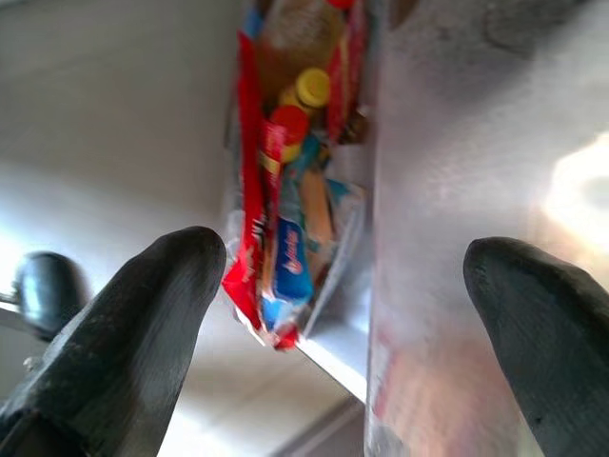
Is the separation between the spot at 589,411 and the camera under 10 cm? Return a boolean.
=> true
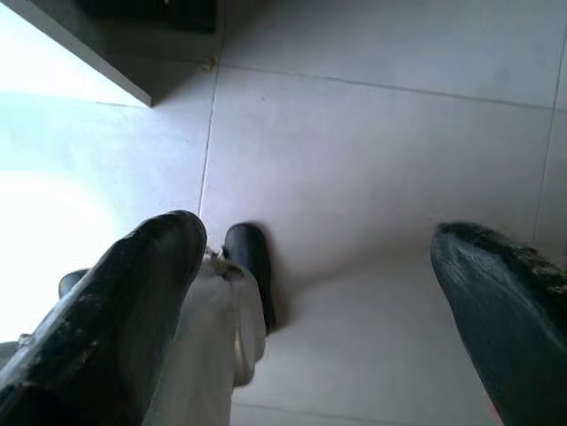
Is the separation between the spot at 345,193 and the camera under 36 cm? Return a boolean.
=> false
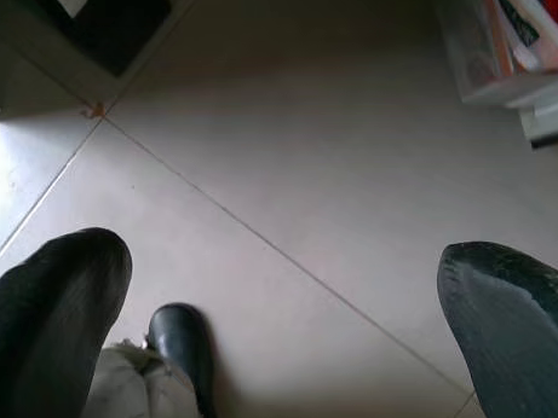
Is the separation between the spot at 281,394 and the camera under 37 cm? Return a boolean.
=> false
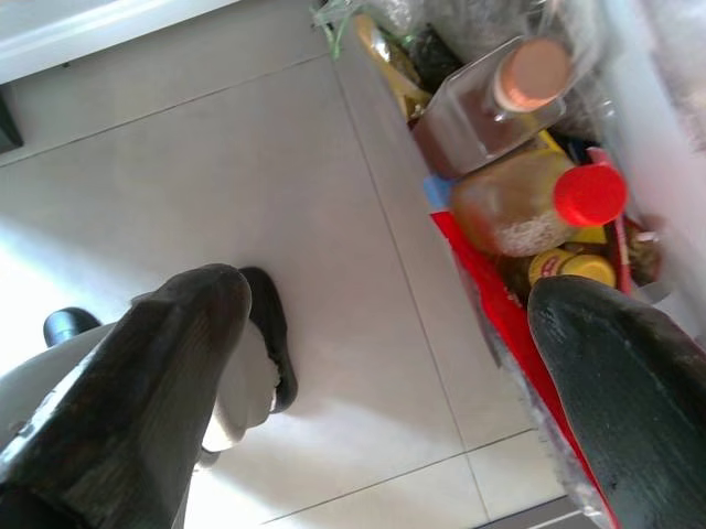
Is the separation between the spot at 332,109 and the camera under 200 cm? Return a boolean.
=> true
